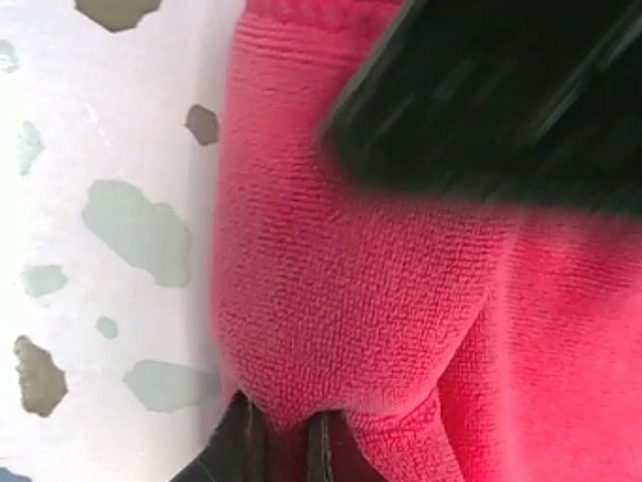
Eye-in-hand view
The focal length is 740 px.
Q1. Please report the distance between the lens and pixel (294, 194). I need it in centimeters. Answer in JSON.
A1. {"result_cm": 12.7}

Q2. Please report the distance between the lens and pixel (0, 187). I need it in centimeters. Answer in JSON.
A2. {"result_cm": 15.0}

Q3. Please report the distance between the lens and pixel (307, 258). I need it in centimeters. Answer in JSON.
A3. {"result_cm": 12.8}

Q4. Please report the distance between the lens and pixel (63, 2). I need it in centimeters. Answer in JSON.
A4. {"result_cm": 14.6}

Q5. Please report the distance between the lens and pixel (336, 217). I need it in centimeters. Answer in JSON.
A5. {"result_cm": 12.7}

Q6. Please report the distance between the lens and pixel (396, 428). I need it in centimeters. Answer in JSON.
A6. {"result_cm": 14.1}

